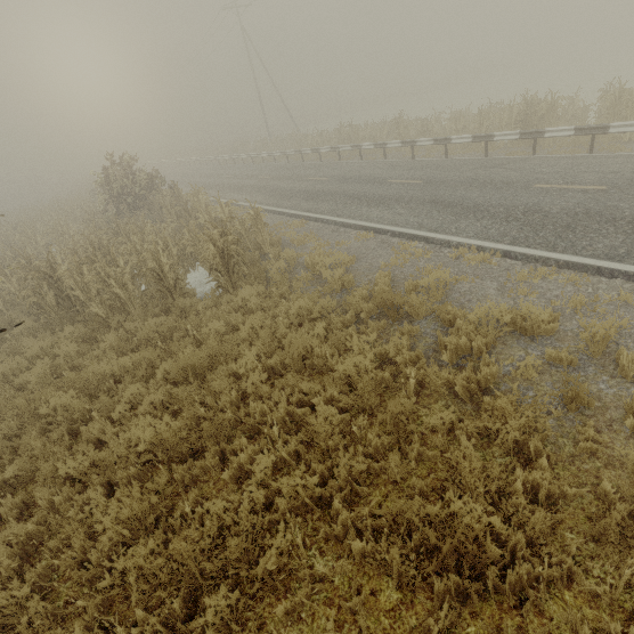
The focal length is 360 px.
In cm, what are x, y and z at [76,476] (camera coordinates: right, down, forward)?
(-341, 227, 524)

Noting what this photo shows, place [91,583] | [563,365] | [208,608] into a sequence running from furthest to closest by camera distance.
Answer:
[563,365]
[91,583]
[208,608]

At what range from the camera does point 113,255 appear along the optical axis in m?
9.60

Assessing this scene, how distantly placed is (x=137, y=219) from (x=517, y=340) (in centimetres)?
1674

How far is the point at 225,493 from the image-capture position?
4482 millimetres

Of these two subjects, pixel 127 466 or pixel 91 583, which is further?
pixel 127 466

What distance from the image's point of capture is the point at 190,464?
198 inches

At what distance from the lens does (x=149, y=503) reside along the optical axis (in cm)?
465

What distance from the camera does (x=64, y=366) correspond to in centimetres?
748

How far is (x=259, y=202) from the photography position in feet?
57.8

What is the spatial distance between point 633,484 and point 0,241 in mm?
25490

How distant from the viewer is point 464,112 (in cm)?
2116

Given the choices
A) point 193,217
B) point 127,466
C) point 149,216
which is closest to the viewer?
point 127,466

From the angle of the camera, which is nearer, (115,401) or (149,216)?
(115,401)

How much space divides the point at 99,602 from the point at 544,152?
58.0 ft

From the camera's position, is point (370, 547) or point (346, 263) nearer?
point (370, 547)

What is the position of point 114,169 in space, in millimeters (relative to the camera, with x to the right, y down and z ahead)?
(-9174, -6688, 17127)

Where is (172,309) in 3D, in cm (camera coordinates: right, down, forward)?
(-344, -17, 885)

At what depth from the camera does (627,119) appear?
40.6 ft

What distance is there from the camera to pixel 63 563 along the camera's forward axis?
3.95m

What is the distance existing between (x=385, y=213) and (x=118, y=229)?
33.9 ft

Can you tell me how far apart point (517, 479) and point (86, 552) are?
490 cm
